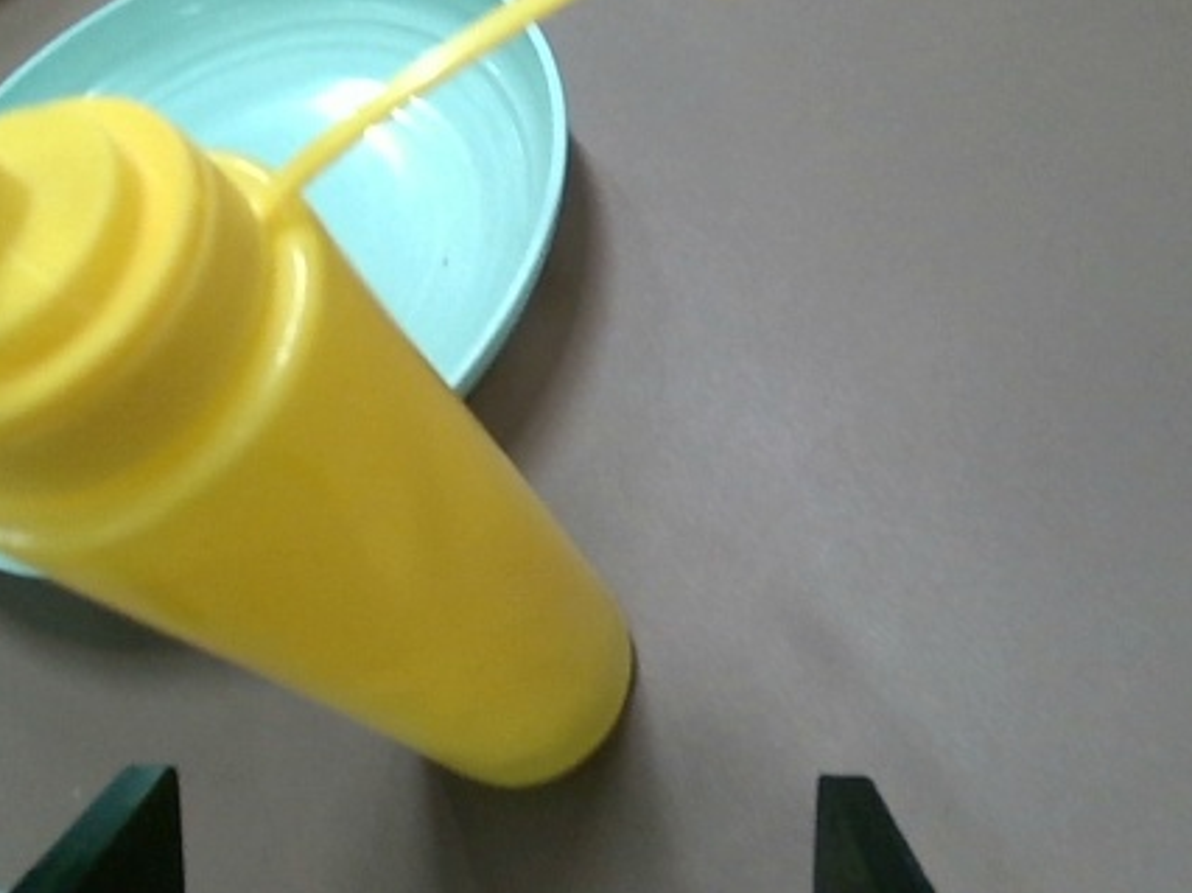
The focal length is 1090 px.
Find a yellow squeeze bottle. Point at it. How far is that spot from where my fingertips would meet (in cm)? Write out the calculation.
Where the fingertips would meet: pixel (508, 799), depth ~ 16.4 cm
Yellow squeeze bottle: pixel (141, 379), depth ~ 9.1 cm
Ahead = object depth - fingertip depth = 9.1 - 16.4 = -7.3 cm
Right of the fingertips ~ -2.6 cm
Down from the fingertips ~ -6.2 cm
Straight-line distance = sqrt(ahead**2 + right**2 + down**2) = sqrt((-7.3)**2 + (-2.6)**2 + (-6.2)**2) = 9.9 cm
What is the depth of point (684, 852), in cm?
19.8
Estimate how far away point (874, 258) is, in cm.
24.8
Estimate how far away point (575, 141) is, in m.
0.288
